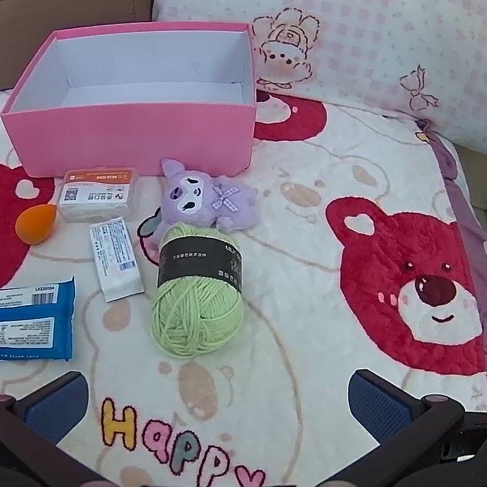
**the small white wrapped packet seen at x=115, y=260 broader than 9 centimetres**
Nope.

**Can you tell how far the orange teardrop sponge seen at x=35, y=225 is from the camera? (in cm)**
41 centimetres.

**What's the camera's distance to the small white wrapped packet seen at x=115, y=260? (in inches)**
15 inches.

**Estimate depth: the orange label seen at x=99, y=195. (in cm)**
42 centimetres.

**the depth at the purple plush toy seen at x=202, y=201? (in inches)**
16 inches.

